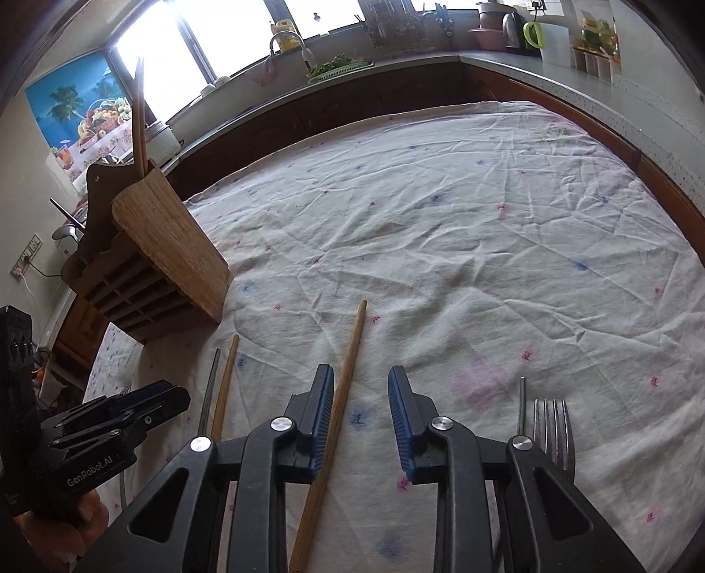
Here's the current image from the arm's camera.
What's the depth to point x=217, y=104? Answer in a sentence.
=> The z-distance from the camera to point x=217, y=104 is 126.2 cm.
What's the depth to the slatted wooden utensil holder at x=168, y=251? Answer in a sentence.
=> The z-distance from the camera to the slatted wooden utensil holder at x=168, y=251 is 16.6 cm.
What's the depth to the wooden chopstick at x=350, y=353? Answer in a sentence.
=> The z-distance from the camera to the wooden chopstick at x=350, y=353 is 15.8 cm.
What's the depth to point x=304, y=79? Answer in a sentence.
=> The z-distance from the camera to point x=304, y=79 is 115.3 cm.
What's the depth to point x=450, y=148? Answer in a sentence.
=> The z-distance from the camera to point x=450, y=148 is 26.6 cm.
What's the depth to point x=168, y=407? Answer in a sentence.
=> The z-distance from the camera to point x=168, y=407 is 13.5 cm.
